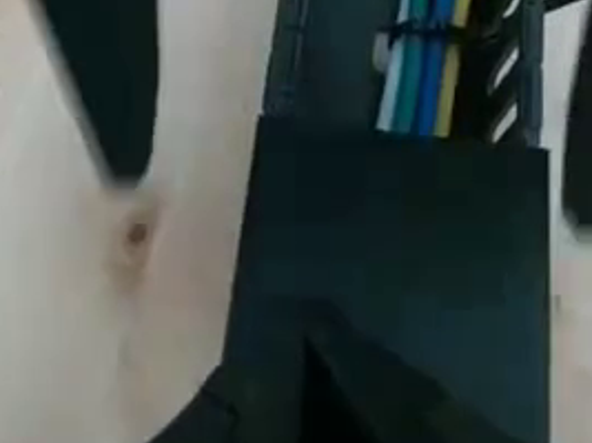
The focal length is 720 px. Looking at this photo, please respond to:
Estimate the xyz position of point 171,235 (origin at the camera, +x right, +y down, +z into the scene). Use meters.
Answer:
(-0.026, 0.003, 0.147)

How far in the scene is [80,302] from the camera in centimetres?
14.1

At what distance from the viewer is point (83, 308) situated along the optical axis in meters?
0.14

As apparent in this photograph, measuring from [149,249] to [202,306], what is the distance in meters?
0.02

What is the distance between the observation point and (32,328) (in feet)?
0.46

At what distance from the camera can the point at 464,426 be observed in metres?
0.07

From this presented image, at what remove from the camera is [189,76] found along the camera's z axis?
157 mm

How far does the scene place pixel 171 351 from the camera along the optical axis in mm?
140

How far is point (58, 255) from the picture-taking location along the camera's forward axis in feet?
0.47

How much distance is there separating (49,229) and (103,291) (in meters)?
0.02

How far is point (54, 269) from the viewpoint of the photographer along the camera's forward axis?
0.467 ft

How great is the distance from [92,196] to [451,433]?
10.1 cm

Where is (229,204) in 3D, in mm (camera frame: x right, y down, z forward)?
(-14, -4, 150)

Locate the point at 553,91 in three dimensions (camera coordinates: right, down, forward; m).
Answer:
(0.056, -0.029, 0.162)

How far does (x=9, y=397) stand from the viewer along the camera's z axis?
0.14 m
